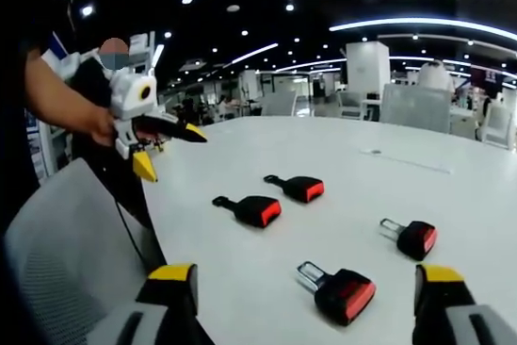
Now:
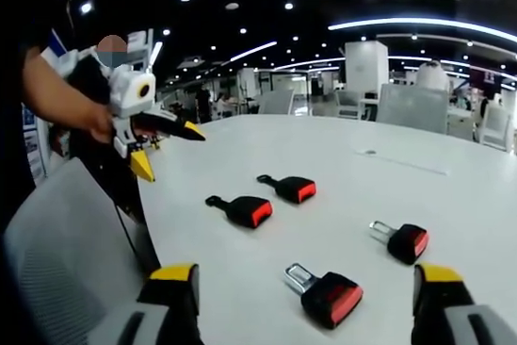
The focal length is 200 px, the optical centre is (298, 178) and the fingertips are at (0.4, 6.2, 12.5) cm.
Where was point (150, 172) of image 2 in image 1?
[152, 172]
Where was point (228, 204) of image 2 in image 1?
[236, 204]
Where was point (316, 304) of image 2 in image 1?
[330, 302]
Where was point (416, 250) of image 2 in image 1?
[425, 246]
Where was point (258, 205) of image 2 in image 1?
[267, 204]
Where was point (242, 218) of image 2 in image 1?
[251, 217]
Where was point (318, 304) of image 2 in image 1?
[332, 301]
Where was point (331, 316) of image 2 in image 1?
[346, 312]
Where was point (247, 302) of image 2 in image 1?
[258, 301]
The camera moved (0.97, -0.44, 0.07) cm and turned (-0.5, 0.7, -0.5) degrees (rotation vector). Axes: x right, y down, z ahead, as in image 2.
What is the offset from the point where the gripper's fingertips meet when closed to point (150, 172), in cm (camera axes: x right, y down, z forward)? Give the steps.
Match in image 1: (152, 172)
Lens distortion: too large to triangulate
Depth by eye ≈ 20.2 cm
Right of the camera ≈ -18.8 cm
Down from the camera ≈ -0.9 cm
Offset = (right, down, depth) - fingertips = (-18.8, -0.9, 20.2) - (0.4, 6.2, 12.5) = (-19.2, -7.1, 7.7) cm
Is that point where the fingertips would close? no
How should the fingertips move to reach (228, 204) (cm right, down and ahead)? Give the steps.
Match in image 1: (236, 204)
Lens distortion: small
Without the rotation = (236, 204) rotated by (0.5, -0.7, 0.5) degrees = (233, 202)
Disparity in x = 233 - 228 = 5 px, too small to triangulate
Depth by eye ≈ 33.1 cm
Right of the camera ≈ -12.2 cm
Down from the camera ≈ 4.4 cm
Offset = (right, down, depth) - fingertips = (-12.2, 4.4, 33.1) - (0.4, 6.2, 12.5) = (-12.6, -1.8, 20.6) cm
Is that point where the fingertips would close? no
